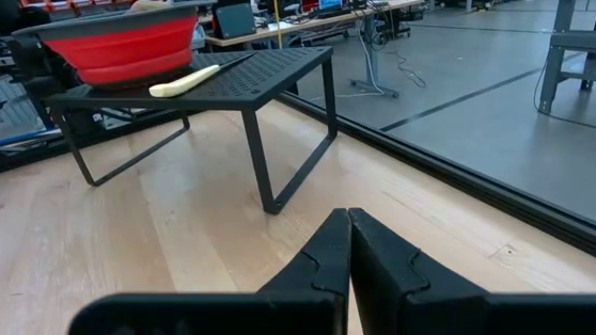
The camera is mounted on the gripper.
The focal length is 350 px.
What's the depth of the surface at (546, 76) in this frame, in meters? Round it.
2.30
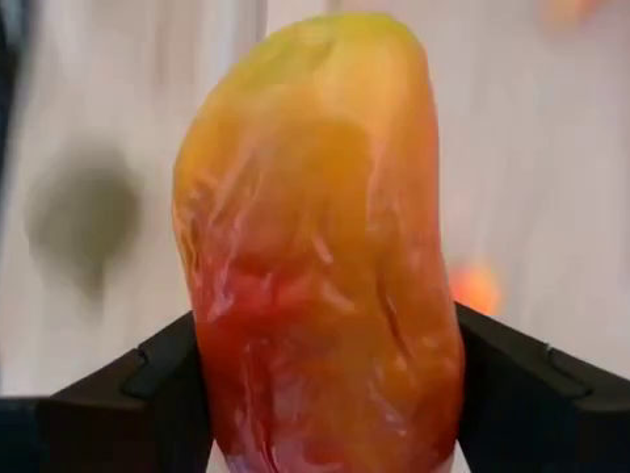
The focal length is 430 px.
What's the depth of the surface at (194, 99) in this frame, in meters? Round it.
0.27
